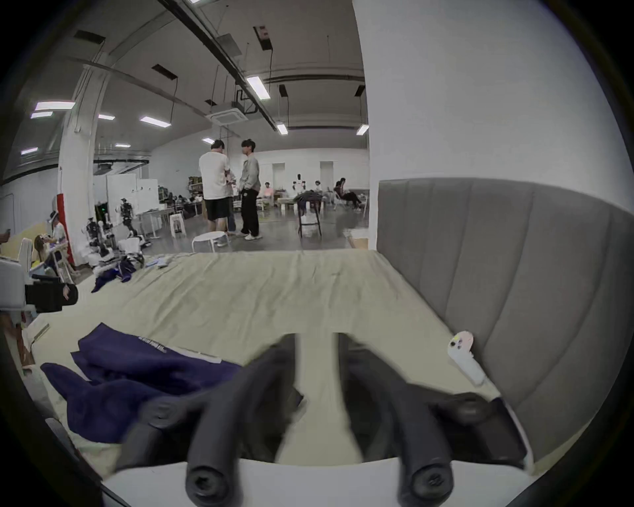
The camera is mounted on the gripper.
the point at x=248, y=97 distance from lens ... 386 cm.
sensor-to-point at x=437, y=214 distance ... 45 cm.
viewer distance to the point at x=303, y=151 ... 795 cm.
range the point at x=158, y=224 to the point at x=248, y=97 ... 484 cm.
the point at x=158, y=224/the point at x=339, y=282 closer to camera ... The point at x=339, y=282.
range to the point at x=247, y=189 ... 275 cm.
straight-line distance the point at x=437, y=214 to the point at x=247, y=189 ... 287 cm.
